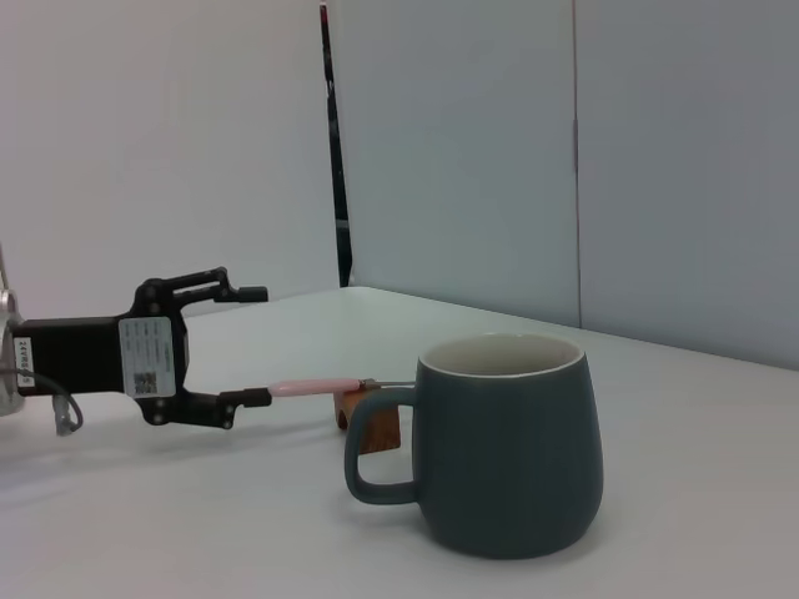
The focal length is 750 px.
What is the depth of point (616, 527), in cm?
37.1
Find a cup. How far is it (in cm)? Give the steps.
Pixel: (506, 486)
Edge pixels: (346, 446), (601, 446)
Size in the image = 601 − 346 = 255 px
Physical size ≈ 12.0 cm
Depth = focal length × physical size ÷ size in the image = 750 × 12.0 ÷ 255 = 35.3 cm
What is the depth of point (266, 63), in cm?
93.7
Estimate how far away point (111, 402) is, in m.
0.618
